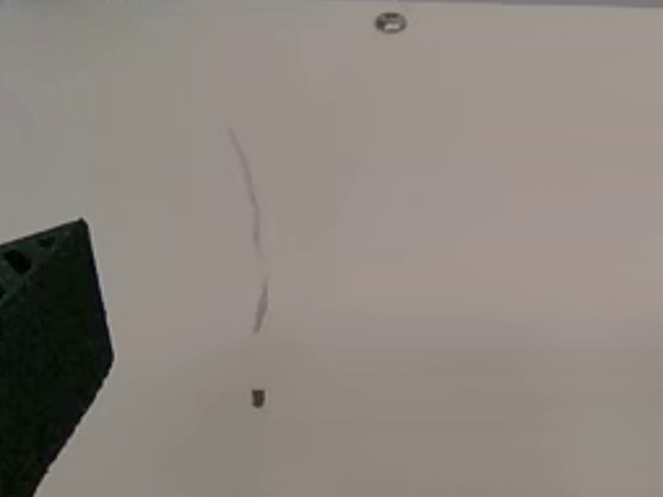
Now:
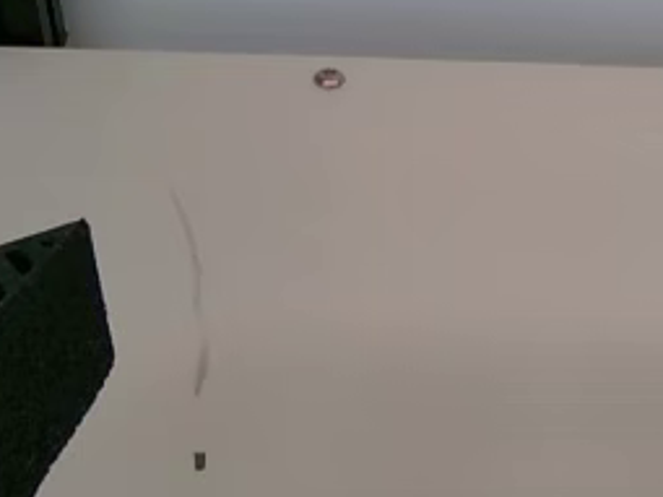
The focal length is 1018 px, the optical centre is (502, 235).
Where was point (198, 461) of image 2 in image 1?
[262, 402]
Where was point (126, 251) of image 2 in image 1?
[180, 196]
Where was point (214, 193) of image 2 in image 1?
[274, 138]
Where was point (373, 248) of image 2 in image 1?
[434, 193]
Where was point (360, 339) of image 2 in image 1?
[421, 284]
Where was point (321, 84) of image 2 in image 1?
[382, 28]
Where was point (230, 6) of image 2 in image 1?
out of view
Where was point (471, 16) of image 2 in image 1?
out of view
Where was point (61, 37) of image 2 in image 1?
out of view
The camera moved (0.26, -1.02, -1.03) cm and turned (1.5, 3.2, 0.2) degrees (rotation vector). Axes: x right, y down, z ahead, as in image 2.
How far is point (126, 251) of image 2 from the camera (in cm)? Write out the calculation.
In image 1: (180, 196)
Lens distortion: small
Without the rotation = (180, 196) rotated by (-1.5, -3.2, -0.2) degrees = (116, 223)
Disparity in y = 223 - 251 = -28 px
Pixels from centre = 223 - 235 = -12 px
Depth = (focal length * move down - pixels from centre * move ahead) / disparity = (1018 * (-1.02) - (-12) * (-1.03)) / (-28) = (-1038.36 - 12.36) / (-28) = -1050.72 / (-28) = 37.5 cm
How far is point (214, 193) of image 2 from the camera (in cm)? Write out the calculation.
In image 1: (274, 138)
Lens distortion: small
Without the rotation = (274, 138) rotated by (-1.5, -3.2, -0.2) degrees = (214, 165)
Disparity in y = 165 - 193 = -28 px
Pixels from centre = 165 - 235 = -70 px
Depth = (focal length * move down - pixels from centre * move ahead) / disparity = (1018 * (-1.02) - (-70) * (-1.03)) / (-28) = (-1038.36 - 72.1) / (-28) = -1110.46 / (-28) = 39.7 cm
